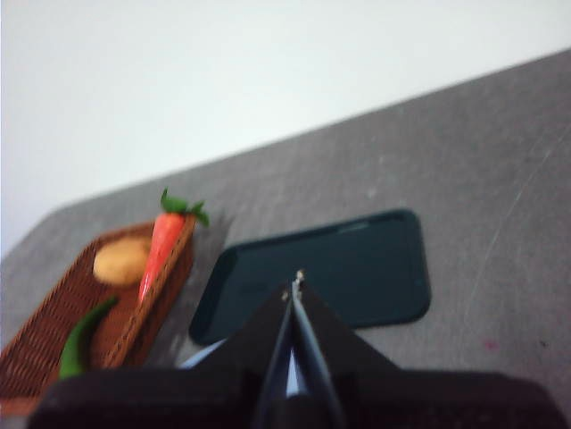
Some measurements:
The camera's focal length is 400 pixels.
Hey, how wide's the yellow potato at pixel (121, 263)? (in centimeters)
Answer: 7.1
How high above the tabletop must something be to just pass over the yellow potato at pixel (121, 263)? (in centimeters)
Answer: 7.5
